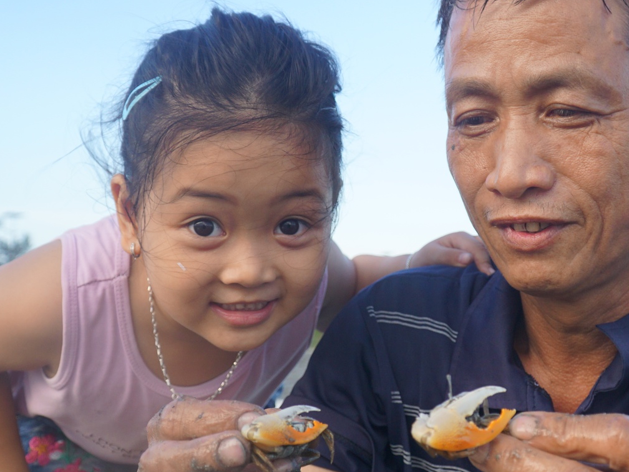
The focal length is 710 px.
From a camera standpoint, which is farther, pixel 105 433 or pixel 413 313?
pixel 105 433

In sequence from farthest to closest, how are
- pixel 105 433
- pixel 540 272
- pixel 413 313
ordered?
1. pixel 105 433
2. pixel 413 313
3. pixel 540 272

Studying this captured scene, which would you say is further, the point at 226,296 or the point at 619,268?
the point at 226,296

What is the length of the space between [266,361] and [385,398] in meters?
0.76

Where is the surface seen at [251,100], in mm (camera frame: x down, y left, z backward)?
(-441, 201, -2408)

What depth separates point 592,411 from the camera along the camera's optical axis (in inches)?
70.4

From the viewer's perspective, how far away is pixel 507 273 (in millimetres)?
1897

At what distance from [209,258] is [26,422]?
1393 millimetres

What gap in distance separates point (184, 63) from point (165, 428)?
138 cm

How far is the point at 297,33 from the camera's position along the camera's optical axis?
2.69 m

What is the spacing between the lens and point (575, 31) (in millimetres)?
1842

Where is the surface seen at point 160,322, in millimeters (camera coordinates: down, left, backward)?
(330, 577, -2762)

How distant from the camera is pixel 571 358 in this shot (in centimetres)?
201

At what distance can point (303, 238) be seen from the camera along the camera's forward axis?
2.34m

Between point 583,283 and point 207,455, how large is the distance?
108 centimetres

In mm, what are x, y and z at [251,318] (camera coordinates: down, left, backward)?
(271, 200, -2346)

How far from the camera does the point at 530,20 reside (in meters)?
1.87

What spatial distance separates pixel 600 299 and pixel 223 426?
43.2 inches

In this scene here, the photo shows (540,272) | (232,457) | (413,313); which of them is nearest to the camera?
(232,457)

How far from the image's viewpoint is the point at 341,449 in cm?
209

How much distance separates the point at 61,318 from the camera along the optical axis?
273 centimetres

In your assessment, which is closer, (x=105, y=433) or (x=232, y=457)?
(x=232, y=457)

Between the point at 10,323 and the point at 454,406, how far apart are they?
6.15ft
